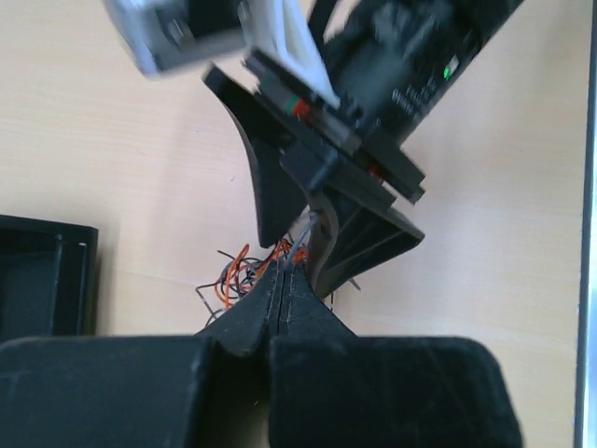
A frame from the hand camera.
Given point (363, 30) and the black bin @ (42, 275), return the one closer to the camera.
Point (363, 30)

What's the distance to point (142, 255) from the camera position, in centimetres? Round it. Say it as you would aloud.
Thirty-two centimetres

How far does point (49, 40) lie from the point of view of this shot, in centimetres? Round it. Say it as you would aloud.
Thirty-eight centimetres

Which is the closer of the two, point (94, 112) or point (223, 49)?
Point (223, 49)

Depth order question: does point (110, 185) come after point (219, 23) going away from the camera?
Yes

